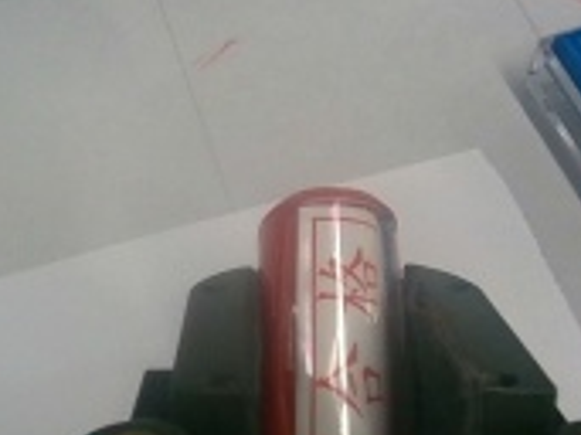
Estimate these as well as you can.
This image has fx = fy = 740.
At what distance from the camera does the red stamp at (x=327, y=355) appear? Give it in millimeters.
approximately 89 mm
Between the red stamp at (x=327, y=355) and the spot at (x=433, y=242), what's the distance? Give it in millimeters.
approximately 87 mm
Estimate the real-world distance between the spot at (x=501, y=416) and the spot at (x=127, y=96). Give it in millimeters.
approximately 145 mm
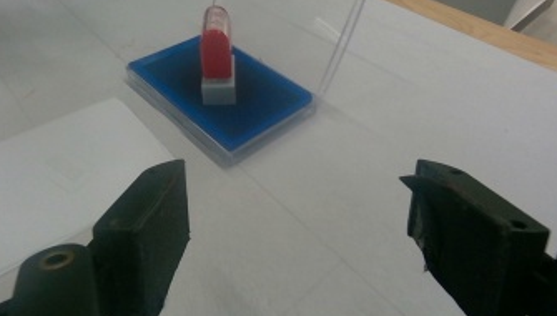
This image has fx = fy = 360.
At what distance from the camera does the spot at (x=507, y=296) appear? Give it in millimeters.
approximately 72 mm
Between the white paper sheet at (x=7, y=190) and the spot at (x=418, y=140), what's the distance? Give it in millimeters.
approximately 278 mm
Estimate the real-world distance between the spot at (x=376, y=125) and the spot at (x=556, y=93). Give it in millimeters.
approximately 173 mm
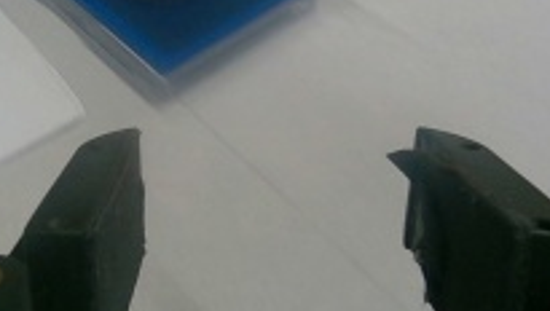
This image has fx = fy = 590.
At what distance from the camera does the spot at (x=197, y=186) appear? Give it in millimeters.
approximately 203 mm
Between the spot at (x=261, y=250) and the spot at (x=197, y=186), what's the distance? Give it in millimeters.
approximately 33 mm
Estimate the real-world distance between the spot at (x=154, y=205) and the spot at (x=199, y=148). Give it in millimeters.
approximately 28 mm
